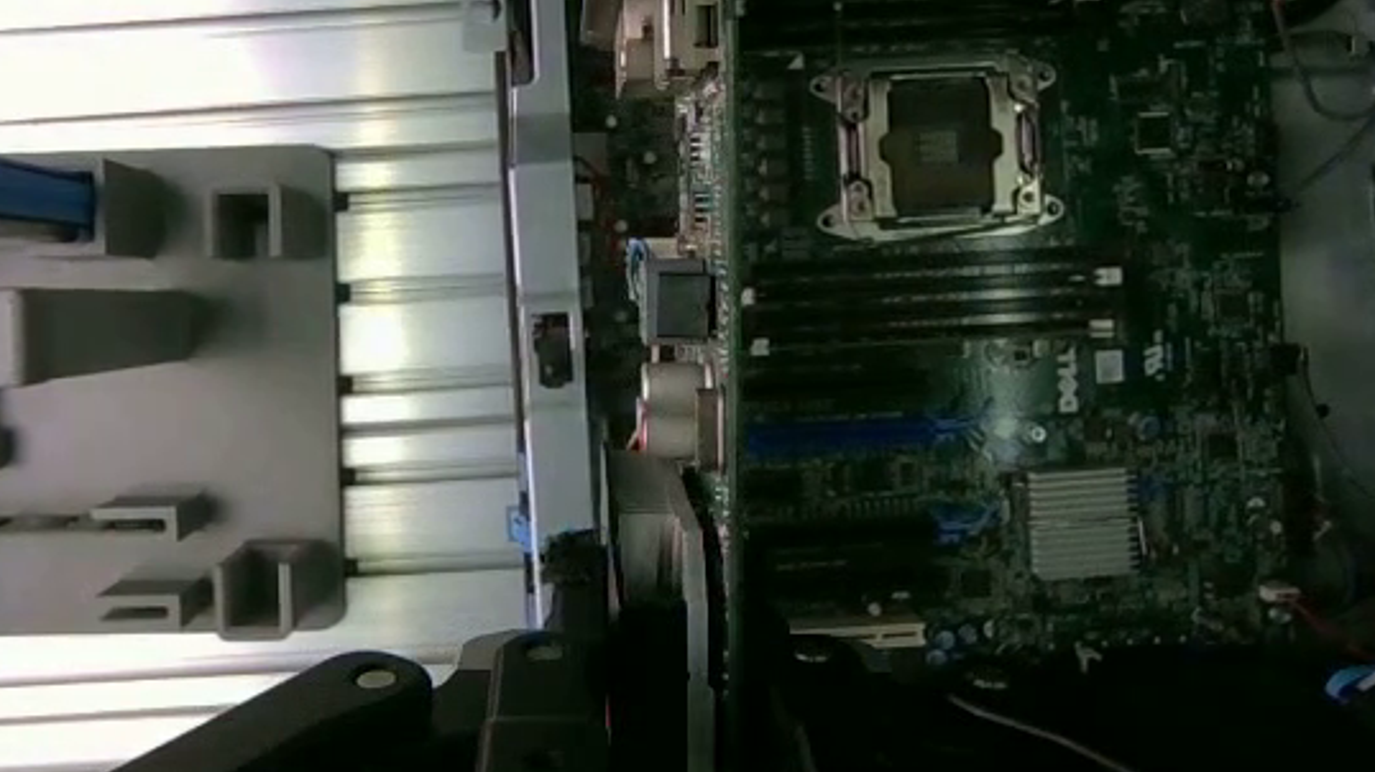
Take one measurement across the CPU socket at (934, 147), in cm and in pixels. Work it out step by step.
Real span ≈ 8.3 cm
Endpoints: (840, 153), (1039, 141)
Apparent span = sqrt((1039 - 840)^2 + (153 - 141)^2) = 199 px
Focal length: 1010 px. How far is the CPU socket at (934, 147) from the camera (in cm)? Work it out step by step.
Depth = focal length * real span / apparent span = 1010 * 8.3 / 199 = 42.1 cm
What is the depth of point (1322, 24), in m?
0.43
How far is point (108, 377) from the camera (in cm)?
43.2
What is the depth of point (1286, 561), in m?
0.42
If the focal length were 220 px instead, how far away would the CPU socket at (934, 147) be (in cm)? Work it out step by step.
Depth = focal length * real span / apparent span = 220 * 8.3 / 199 = 9.2 cm
